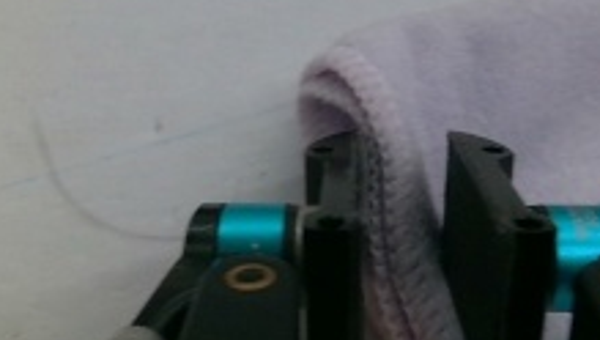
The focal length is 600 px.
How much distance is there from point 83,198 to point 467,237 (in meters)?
0.074

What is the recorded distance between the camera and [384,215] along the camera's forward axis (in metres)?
0.093

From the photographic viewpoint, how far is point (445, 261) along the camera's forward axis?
0.092m

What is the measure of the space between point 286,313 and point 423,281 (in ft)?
0.109

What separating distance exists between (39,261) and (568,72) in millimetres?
122

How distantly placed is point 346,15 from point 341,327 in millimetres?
96

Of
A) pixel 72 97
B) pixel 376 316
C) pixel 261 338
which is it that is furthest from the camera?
pixel 72 97

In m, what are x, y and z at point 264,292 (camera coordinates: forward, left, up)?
(0.069, 0.004, -0.014)

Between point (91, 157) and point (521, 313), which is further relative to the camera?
point (91, 157)

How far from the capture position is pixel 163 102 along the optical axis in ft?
0.434

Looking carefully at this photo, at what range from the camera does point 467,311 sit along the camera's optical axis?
0.273ft

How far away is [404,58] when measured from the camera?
0.433 ft

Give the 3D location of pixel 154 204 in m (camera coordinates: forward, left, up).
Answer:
(0.119, 0.028, -0.007)

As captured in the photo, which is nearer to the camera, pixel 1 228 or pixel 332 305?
pixel 332 305

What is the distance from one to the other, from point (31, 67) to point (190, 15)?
3.8 cm

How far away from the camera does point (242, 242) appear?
81mm

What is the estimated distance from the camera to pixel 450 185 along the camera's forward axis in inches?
3.63

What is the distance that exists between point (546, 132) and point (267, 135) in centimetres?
6.1

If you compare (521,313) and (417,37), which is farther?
(417,37)

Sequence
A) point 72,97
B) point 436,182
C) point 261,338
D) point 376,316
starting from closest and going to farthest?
point 261,338 → point 376,316 → point 436,182 → point 72,97

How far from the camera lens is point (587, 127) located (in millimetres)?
129

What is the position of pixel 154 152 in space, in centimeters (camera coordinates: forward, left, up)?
(12.6, 3.0, 0.4)

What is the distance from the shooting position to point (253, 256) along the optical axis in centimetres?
7.5
